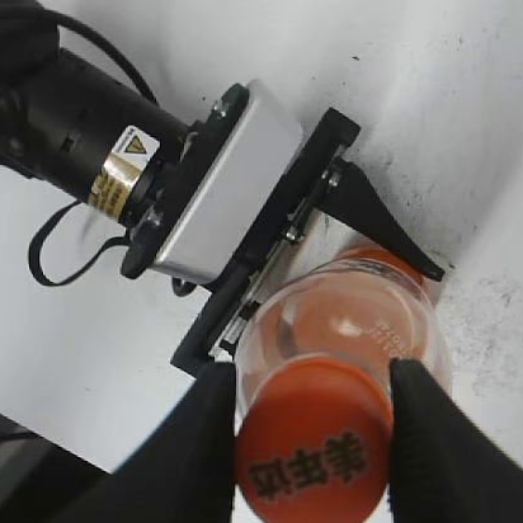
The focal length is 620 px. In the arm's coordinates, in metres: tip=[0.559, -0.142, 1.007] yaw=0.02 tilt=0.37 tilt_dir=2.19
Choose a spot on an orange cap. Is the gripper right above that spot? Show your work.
Orange cap: pixel (314, 437)
Spot straight below the gripper: (315, 412)
Error right in the picture: about 0.002 m
Error up in the picture: about 0.000 m
Picture right, in the arm's axes = (cos(yaw), sin(yaw)) = (cos(0.02), sin(0.02)) = (1.000, 0.020)
Picture up, in the arm's axes = (-sin(yaw), cos(yaw)) = (-0.020, 1.000)
Move = error right * picture right + error up * picture up = 0.002 * (1.000, 0.020) + 0.000 * (-0.020, 1.000) = (0.002, 0.000) m
Target = tip + move = (0.559, -0.142) + (0.002, 0.000) = (0.561, -0.142) m
Distance to move = sqrt(0.002^2 + 0.000^2) = 0.002 m
Lined up (within 0.02 m)? 0.002 < 0.02, so yes
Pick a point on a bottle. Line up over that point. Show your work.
Bottle: pixel (288, 460)
Spot straight below the gripper: (315, 412)
Error right in the picture: about -0.002 m
Error up in the picture: about -0.004 m
Picture right, in the arm's axes = (cos(yaw), sin(yaw)) = (cos(0.02), sin(0.02)) = (1.000, 0.020)
Picture up, in the arm's axes = (-sin(yaw), cos(yaw)) = (-0.020, 1.000)
Move = error right * picture right + error up * picture up = -0.002 * (1.000, 0.020) + (-0.004) * (-0.020, 1.000) = (-0.002, -0.004) m
Target = tip + move = (0.559, -0.142) + (-0.002, -0.004) = (0.557, -0.146) m
Distance to move = sqrt((-0.002)^2 + (-0.004)^2) = 0.004 m
Lined up already (within 0.02 m)? 0.004 < 0.02, so yes
